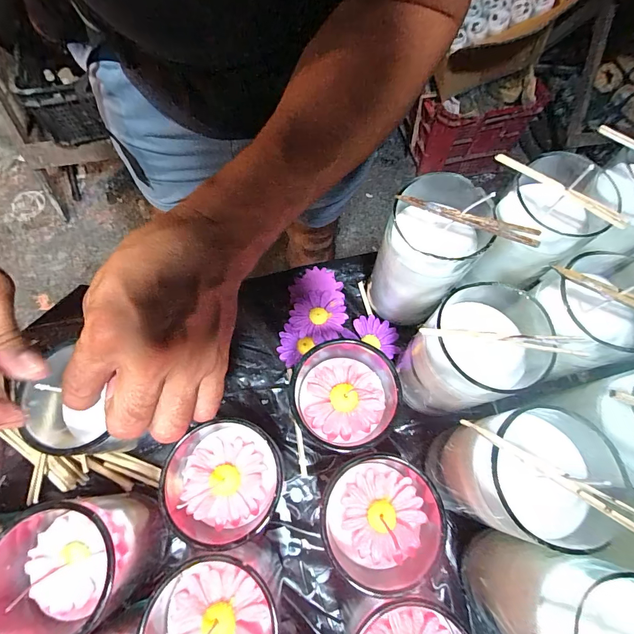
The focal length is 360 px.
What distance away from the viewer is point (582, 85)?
1.112 metres

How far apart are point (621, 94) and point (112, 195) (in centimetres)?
171.5

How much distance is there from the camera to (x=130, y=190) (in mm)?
1291

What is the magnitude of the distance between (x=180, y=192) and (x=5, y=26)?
3.373 feet

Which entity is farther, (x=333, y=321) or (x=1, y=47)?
(x=1, y=47)

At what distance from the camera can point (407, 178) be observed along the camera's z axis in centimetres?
126.7

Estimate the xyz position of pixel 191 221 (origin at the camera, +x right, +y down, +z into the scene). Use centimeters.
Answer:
(-7.5, -5.6, 21.3)

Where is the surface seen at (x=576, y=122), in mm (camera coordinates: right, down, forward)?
(804, -602, 1116)

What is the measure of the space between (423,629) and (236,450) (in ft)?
0.486

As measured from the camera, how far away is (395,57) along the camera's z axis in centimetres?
23.5

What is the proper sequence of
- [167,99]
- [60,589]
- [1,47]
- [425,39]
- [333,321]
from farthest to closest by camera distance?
1. [1,47]
2. [167,99]
3. [333,321]
4. [425,39]
5. [60,589]

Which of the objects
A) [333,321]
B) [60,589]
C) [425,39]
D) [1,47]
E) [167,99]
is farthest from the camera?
[1,47]

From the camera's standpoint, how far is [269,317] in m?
0.348

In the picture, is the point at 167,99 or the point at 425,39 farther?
the point at 167,99

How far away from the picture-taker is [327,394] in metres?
0.251

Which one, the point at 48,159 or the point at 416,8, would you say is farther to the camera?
the point at 48,159

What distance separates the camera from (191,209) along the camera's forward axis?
0.216m

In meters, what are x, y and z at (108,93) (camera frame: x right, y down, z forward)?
(-0.251, -0.270, 0.435)

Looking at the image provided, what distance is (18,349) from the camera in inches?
8.12

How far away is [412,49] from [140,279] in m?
0.228

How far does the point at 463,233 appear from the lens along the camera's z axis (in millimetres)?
256

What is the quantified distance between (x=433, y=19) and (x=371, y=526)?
32.8 centimetres

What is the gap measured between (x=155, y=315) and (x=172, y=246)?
0.143 ft
